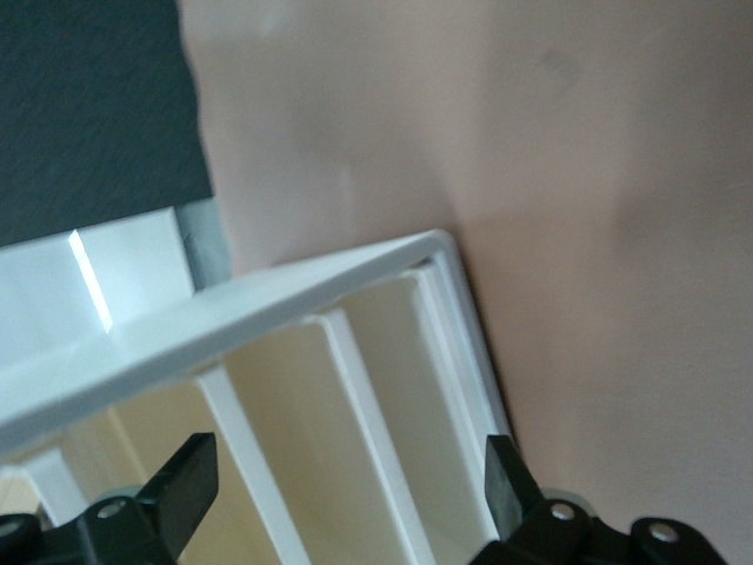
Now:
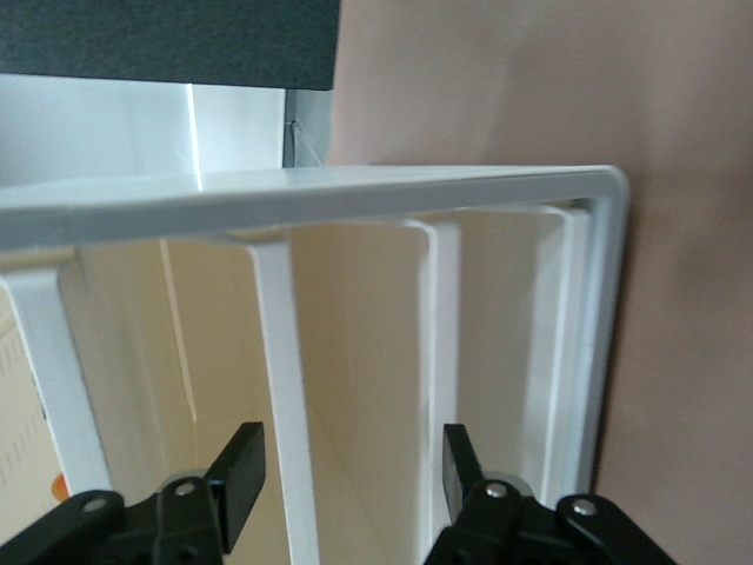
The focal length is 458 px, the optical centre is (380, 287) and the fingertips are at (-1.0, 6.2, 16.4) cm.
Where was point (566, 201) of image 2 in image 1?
[414, 263]
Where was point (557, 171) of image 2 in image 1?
[398, 246]
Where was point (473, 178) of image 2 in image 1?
[342, 272]
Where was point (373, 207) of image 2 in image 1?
[277, 320]
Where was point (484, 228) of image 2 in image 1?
[363, 303]
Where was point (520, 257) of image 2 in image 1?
[402, 309]
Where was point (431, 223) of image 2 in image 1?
[323, 313]
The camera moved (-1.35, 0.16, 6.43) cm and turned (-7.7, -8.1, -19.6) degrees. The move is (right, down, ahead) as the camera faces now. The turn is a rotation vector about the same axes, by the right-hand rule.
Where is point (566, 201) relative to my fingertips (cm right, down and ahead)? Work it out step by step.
Same point in image 1: (414, 263)
Lens distortion: small
Without the rotation = (414, 263) rotated by (7.7, 8.1, 19.6) degrees = (497, 225)
Disparity in x = 497 − 566 = -69 px
Pixels from centre = 497 − 380 = 117 px
Depth = (focal length × move right − pixels from centre × move ahead) / disparity = (458 × (-1.35) − 117 × 6.43) / (-69) = (-618.3 − 752.31) / (-69) = -1370.61 / (-69) = 19.9 cm
Right of the camera = (x − centre x) × depth / focal length = (566 − 380) × 19.9 / 458 = 8.1 cm
Down from the camera = (y − centre y) × depth / focal length = (201 − 287) × 19.9 / 458 = -3.7 cm
From the fingertips = (right, down, depth) − fingertips = (8.1, -3.7, 19.9) − (-1.0, 6.2, 16.4) = (9.1, -9.9, 3.5) cm
Would the fingertips close on that exact spot? no
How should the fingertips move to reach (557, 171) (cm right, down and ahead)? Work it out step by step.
Same point in image 1: (398, 246)
Lens distortion: small
Without the rotation = (398, 246) rotated by (7.7, 8.1, 19.6) degrees = (488, 203)
Disparity in x = 488 − 557 = -69 px
Pixels from centre = 488 − 380 = 108 px
Depth = (focal length × move right − pixels from centre × move ahead) / disparity = (458 × (-1.35) − 108 × 6.43) / (-69) = (-618.3 − 694.44) / (-69) = -1312.74 / (-69) = 19.0 cm
Right of the camera = (x − centre x) × depth / focal length = (557 − 380) × 19.0 / 458 = 7.3 cm
Down from the camera = (y − centre y) × depth / focal length = (171 − 287) × 19.0 / 458 = -4.8 cm
From the fingertips = (right, down, depth) − fingertips = (7.3, -4.8, 19.0) − (-1.0, 6.2, 16.4) = (8.3, -11.0, 2.6) cm
Would the fingertips close on that exact spot? no
